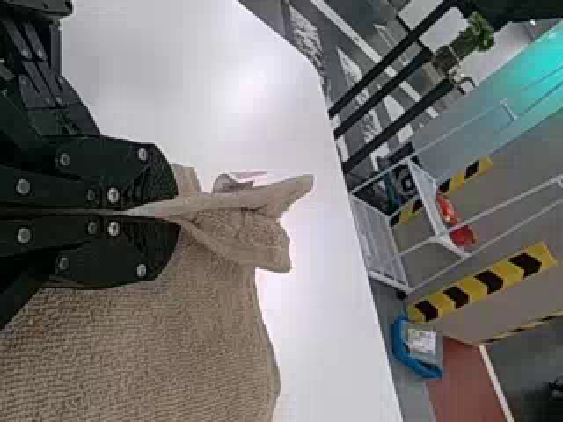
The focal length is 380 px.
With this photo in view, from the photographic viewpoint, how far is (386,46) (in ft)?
22.79

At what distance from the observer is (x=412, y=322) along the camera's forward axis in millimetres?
2115

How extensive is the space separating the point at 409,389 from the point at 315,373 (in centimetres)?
172.0

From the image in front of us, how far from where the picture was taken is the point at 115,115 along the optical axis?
1.189 ft

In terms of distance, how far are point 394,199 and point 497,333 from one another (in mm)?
1068

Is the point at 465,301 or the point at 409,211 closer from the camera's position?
the point at 465,301

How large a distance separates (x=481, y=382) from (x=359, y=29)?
551.3 cm

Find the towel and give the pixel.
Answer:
(148, 343)

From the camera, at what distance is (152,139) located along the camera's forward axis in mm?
375

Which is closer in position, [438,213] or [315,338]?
[315,338]

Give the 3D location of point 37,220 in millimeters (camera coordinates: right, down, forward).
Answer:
(-85, 3, 138)

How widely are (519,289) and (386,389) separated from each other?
1902mm

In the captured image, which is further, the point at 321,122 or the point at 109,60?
the point at 321,122

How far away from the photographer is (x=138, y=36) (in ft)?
1.50

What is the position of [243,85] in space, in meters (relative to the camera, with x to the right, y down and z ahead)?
(-0.053, -0.179, 0.547)

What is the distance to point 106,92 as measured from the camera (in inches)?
14.71

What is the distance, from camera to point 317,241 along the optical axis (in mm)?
449

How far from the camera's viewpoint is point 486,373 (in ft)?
8.00
